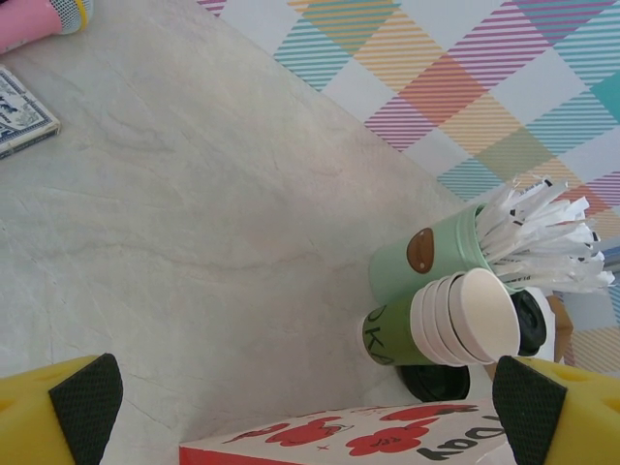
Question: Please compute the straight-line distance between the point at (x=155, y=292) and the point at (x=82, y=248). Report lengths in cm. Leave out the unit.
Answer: 7.0

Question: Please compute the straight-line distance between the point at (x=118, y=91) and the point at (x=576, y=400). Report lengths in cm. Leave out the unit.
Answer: 44.1

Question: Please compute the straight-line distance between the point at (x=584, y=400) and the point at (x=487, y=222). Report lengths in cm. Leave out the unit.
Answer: 33.6

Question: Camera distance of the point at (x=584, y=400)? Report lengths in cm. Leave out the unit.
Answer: 6.8

